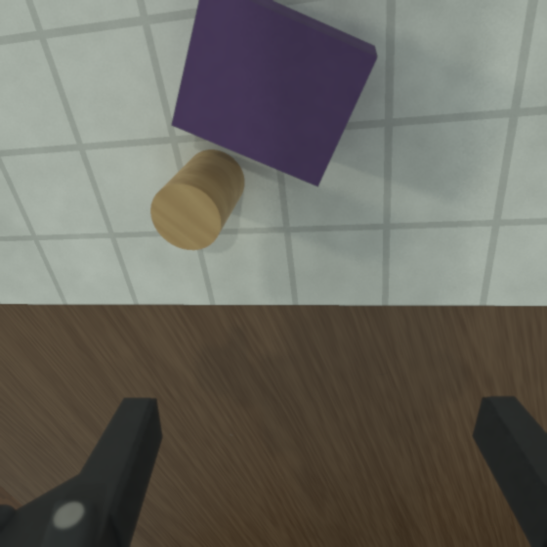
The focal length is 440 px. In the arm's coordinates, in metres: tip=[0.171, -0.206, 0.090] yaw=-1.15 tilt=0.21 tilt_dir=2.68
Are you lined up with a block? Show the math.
Block: pixel (271, 84)
Where the gripper would land: (339, 198)
Gap right in the picture ≈ -0.027 m
Gap up in the picture ≈ 0.056 m
Picture right, in the arm's axes = (cos(yaw), sin(yaw)) = (cos(-1.15), sin(-1.15)) = (0.408, -0.913)
Picture up, in the arm's axes = (-sin(yaw), cos(yaw)) = (0.913, 0.408)
Move = gap right × picture right + gap up × picture up = -0.027 × (0.408, -0.913) + 0.056 × (0.913, 0.408) = (0.040, 0.047) m
Target = tip + move = (0.171, -0.206) + (0.040, 0.047) = (0.211, -0.159) m
Distance to move = √(0.040² + 0.047²) = 0.062 m
Lined up (within 0.02 m)? 0.062 ≥ 0.02, so no
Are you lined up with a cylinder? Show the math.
Cylinder: pixel (198, 200)
Where the gripper would land: (339, 198)
Gap right in the picture ≈ -0.055 m
Gap up in the picture ≈ 0.014 m
Picture right, in the arm's axes = (cos(yaw), sin(yaw)) = (cos(-1.15), sin(-1.15)) = (0.408, -0.913)
Picture up, in the arm's axes = (-sin(yaw), cos(yaw)) = (0.913, 0.408)
Move = gap right × picture right + gap up × picture up = -0.055 × (0.408, -0.913) + 0.014 × (0.913, 0.408) = (-0.010, 0.056) m
Target = tip + move = (0.171, -0.206) + (-0.010, 0.056) = (0.161, -0.150) m
Distance to move = √((-0.010)² + 0.056²) = 0.057 m
Lined up (within 0.02 m)? 0.057 ≥ 0.02, so no
